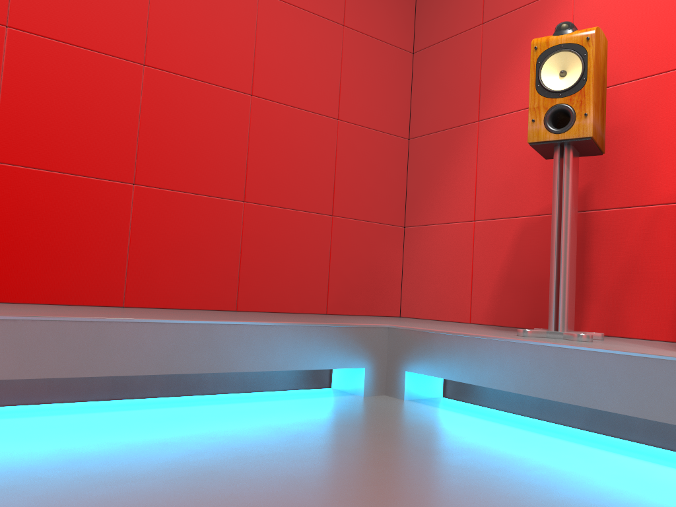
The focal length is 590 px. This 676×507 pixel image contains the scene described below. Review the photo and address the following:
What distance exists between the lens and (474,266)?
9.33ft

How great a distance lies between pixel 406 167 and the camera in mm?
3292

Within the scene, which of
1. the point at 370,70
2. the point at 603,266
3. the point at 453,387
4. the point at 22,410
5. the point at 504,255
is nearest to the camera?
the point at 22,410

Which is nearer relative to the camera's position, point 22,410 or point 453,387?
point 22,410

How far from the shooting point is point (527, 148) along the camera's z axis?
105 inches

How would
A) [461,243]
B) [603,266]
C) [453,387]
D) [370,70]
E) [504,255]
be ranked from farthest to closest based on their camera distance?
[370,70] → [461,243] → [504,255] → [603,266] → [453,387]

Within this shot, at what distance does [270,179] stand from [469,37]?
4.17 feet

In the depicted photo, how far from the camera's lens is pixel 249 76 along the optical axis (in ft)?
8.90

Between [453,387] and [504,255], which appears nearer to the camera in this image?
[453,387]

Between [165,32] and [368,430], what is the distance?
1871 millimetres

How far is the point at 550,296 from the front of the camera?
192 centimetres

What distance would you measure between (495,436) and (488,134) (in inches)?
67.3

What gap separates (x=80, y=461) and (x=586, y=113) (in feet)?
5.57

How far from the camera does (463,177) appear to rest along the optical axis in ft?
9.69

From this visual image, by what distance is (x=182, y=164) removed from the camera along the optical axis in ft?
8.23

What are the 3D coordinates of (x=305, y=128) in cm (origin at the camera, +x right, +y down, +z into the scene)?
(-16, -62, 289)

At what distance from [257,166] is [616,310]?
164 cm

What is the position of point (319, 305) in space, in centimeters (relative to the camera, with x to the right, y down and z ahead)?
(-9, 26, 291)

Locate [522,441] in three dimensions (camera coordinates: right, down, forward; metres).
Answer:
(0.47, 0.48, 1.50)

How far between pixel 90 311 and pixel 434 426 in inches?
43.9

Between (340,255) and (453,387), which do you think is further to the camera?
(340,255)

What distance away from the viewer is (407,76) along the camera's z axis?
3.31 m

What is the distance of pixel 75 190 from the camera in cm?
225
